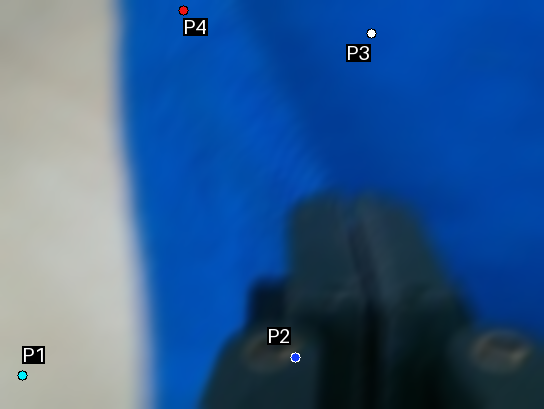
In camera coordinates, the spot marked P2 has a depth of 0.070 meters.
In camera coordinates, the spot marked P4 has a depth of 0.190 meters.
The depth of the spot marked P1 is 0.163 meters.
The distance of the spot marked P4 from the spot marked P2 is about 0.144 meters.
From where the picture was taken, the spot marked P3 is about 0.194 meters away.
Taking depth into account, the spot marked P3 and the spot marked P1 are 0.137 meters apart.
